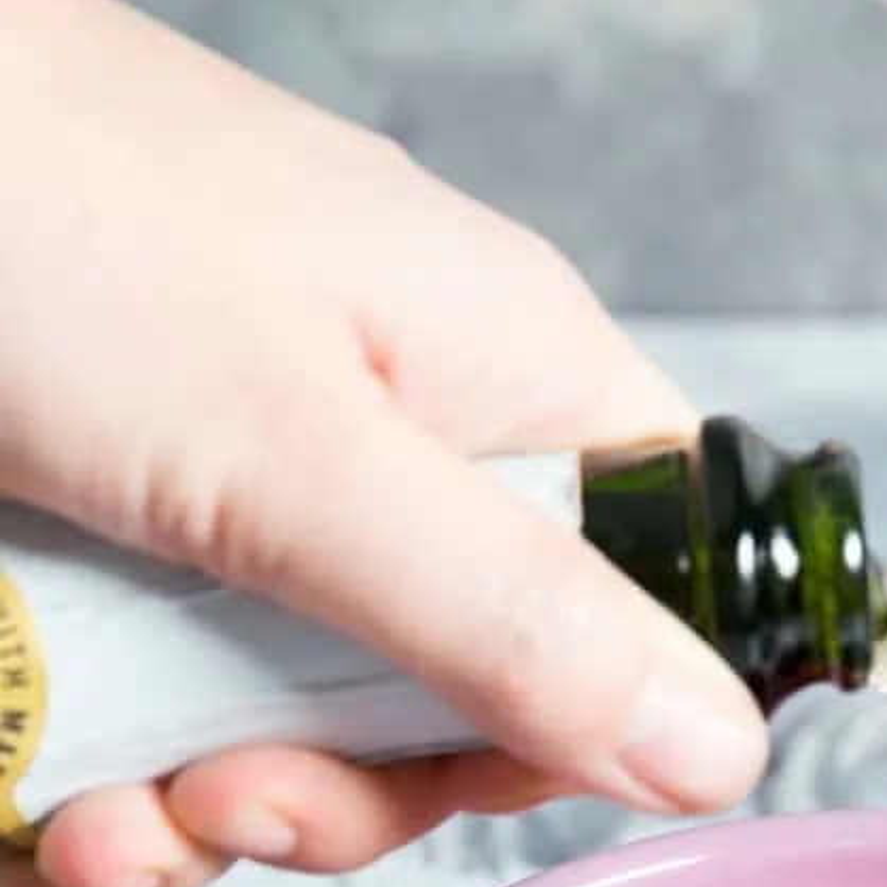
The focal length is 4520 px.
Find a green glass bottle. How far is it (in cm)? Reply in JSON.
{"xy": [750, 552], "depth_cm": 42.0}
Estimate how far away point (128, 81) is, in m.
0.451
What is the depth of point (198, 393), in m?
0.421
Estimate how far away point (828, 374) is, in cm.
80.2
